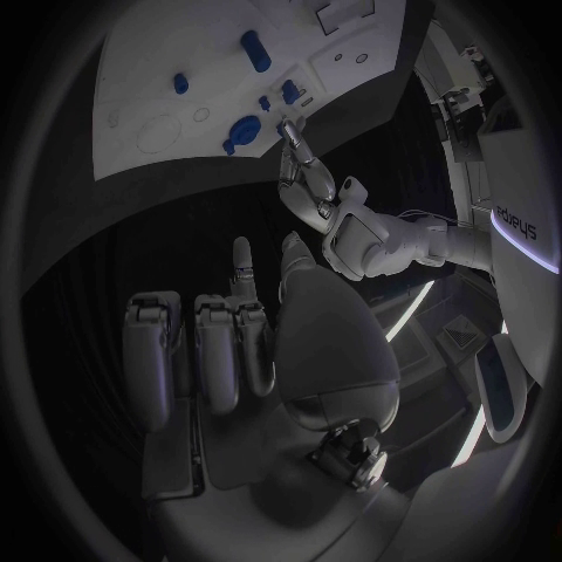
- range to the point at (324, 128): 0.386m.
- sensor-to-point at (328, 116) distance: 0.320m.
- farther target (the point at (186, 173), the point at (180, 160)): The point at (186, 173).
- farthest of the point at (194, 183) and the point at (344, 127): The point at (344, 127).
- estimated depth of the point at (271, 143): 0.350m.
